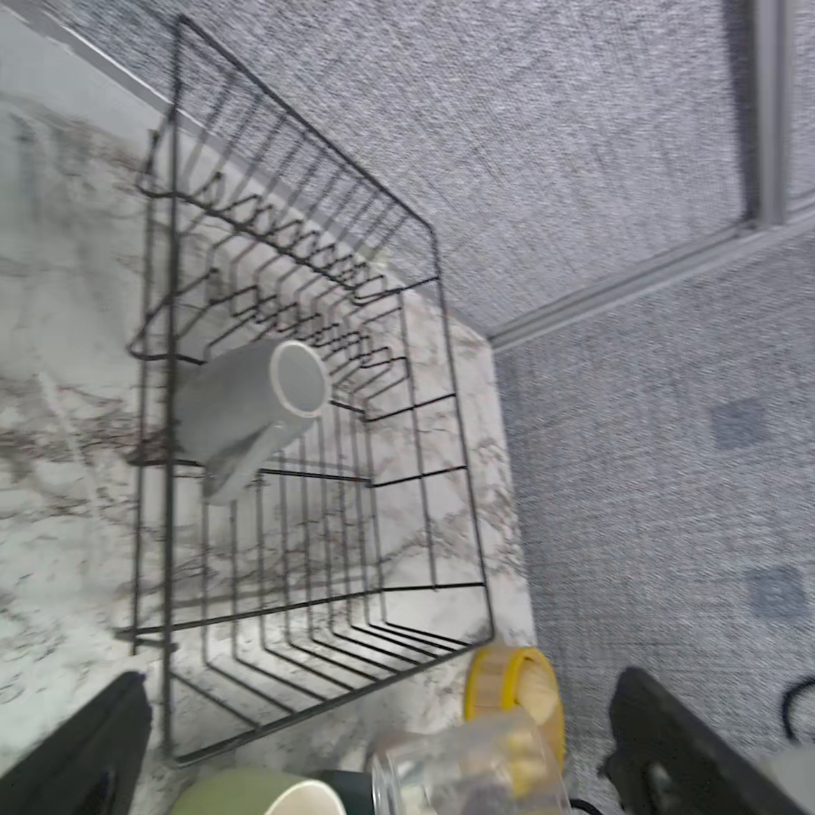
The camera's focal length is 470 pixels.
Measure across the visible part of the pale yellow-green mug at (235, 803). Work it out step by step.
Real span ≈ 11.3 cm
Edge pixels: (175, 803), (341, 803)
Span in the image = 341 - 175 = 166 px
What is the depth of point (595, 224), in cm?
71.7
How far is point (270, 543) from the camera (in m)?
0.422
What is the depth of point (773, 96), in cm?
52.6
